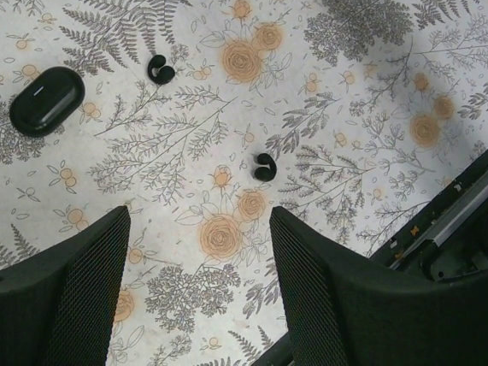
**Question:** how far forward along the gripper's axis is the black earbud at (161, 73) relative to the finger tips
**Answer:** 197 millimetres

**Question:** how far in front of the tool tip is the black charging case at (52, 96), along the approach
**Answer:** 151 millimetres

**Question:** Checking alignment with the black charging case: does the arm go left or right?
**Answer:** Left

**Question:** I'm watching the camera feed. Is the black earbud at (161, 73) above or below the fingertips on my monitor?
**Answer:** Above

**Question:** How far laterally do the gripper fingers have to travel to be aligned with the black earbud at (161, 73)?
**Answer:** Left: 40 millimetres

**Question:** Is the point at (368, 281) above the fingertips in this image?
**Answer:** No

